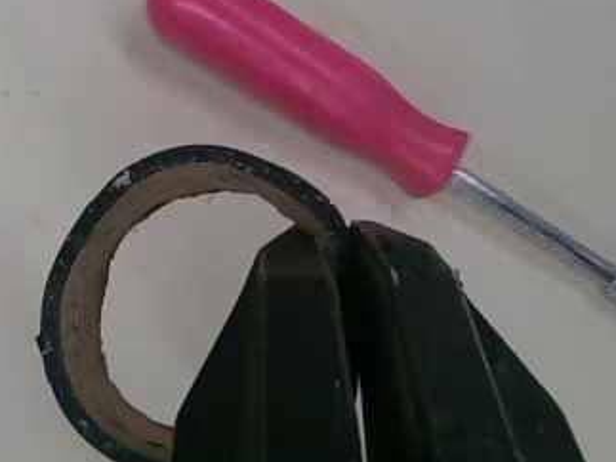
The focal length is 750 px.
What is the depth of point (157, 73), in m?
0.19
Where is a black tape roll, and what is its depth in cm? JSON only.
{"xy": [123, 432], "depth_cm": 8.7}
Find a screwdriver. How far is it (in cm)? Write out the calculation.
Location: (203, 10)
Edge pixels: (419, 195), (462, 130)
Span in pixels = sqrt((462 - 419)^2 + (195 - 130)^2) = 78 px
Actual span: about 1.9 cm
Distance from the camera = focal length * actual span / span in pixels = 750 * 1.9 / 78 = 18.3 cm
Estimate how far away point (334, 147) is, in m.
0.20
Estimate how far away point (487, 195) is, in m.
0.20
